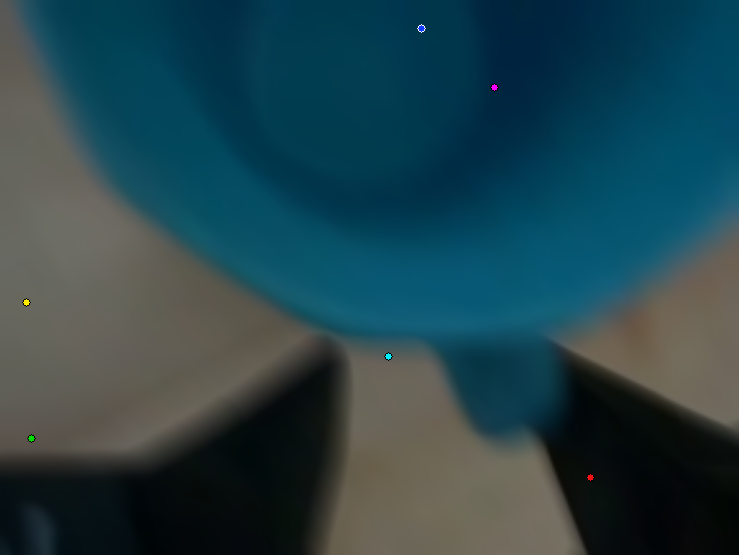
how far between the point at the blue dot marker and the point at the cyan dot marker About 10.2 centimeters apart.
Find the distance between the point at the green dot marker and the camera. Around 15.9 centimeters.
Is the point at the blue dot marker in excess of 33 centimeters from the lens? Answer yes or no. No.
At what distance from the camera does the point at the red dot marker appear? Roughly 7.7 centimeters.
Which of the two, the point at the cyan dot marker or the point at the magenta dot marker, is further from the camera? The point at the cyan dot marker sits farther back.
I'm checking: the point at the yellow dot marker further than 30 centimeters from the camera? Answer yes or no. No.
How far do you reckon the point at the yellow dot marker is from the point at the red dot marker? Around 15.3 centimeters.
